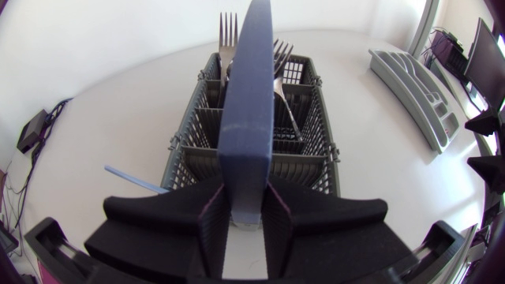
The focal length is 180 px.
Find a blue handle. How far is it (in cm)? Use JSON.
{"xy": [248, 110], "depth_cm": 5.9}
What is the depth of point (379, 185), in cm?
23.1
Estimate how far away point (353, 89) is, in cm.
36.9
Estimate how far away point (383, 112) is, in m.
0.325
